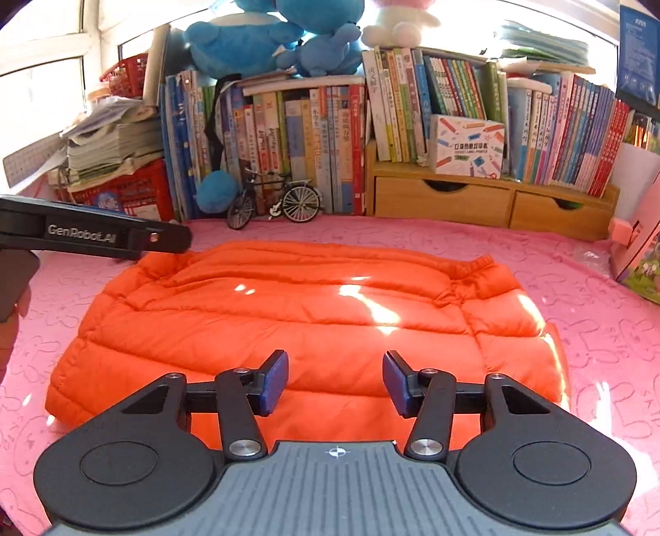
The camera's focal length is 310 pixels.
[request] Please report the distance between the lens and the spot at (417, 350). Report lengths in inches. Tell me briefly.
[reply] Somewhere near 7.4 inches.
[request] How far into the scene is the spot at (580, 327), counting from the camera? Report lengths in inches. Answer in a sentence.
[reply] It's 11.2 inches away.
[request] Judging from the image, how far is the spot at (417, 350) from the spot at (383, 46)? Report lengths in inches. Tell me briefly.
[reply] Around 19.4 inches.
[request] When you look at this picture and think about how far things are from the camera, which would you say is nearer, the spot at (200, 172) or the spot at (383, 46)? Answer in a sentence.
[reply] Pretty sure it's the spot at (383, 46).
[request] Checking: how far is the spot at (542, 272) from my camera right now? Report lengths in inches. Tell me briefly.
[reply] Depth: 14.9 inches.
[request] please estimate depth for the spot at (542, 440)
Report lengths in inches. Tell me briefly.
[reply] Looks like 2.0 inches.
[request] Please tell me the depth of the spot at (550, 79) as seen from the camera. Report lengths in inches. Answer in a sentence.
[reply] It's about 13.6 inches away.
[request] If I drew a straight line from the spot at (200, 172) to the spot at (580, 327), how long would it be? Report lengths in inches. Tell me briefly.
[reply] Close to 24.6 inches.
